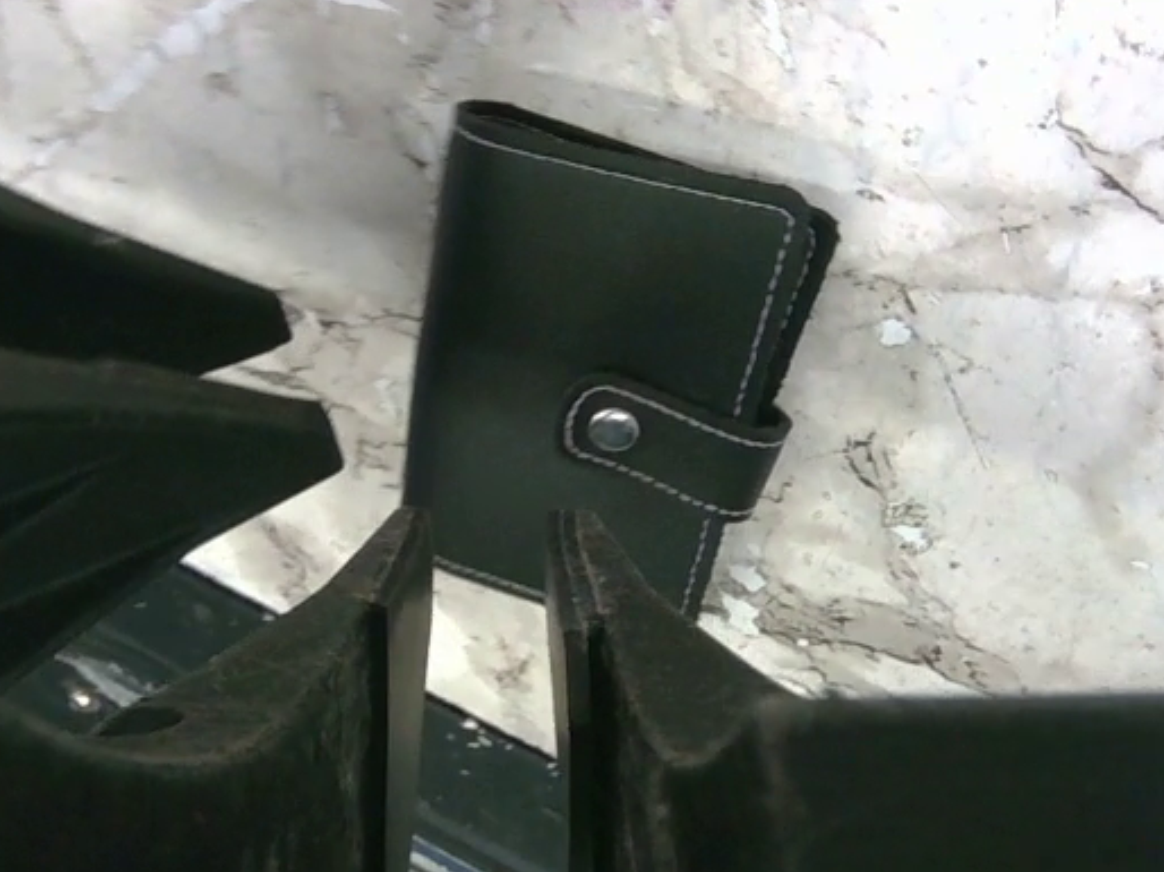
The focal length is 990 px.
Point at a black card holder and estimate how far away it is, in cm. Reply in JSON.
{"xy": [626, 270], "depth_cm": 18.3}
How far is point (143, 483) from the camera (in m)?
0.147
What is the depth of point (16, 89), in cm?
24.4
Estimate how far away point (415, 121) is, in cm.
20.7
